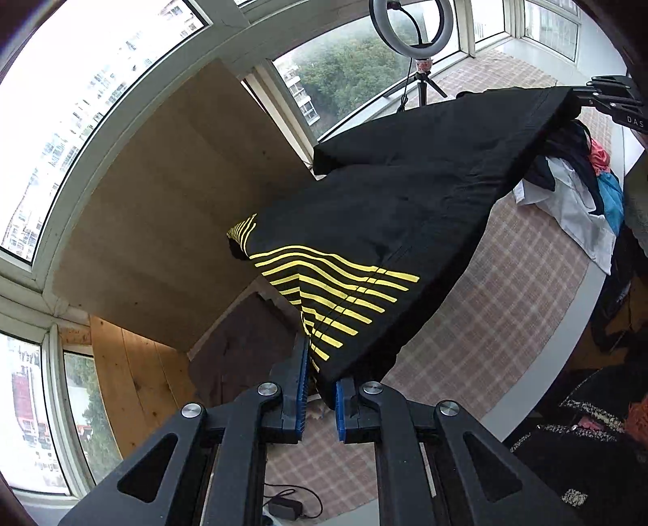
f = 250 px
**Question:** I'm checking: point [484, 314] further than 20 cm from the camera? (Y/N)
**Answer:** Y

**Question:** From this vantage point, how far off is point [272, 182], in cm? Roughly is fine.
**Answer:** 46 cm

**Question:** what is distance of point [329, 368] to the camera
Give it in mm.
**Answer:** 93 mm

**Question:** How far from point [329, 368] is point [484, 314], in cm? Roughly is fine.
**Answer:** 41 cm

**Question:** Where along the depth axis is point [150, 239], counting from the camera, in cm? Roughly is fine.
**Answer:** 39 cm

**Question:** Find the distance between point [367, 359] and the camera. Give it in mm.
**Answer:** 95 mm

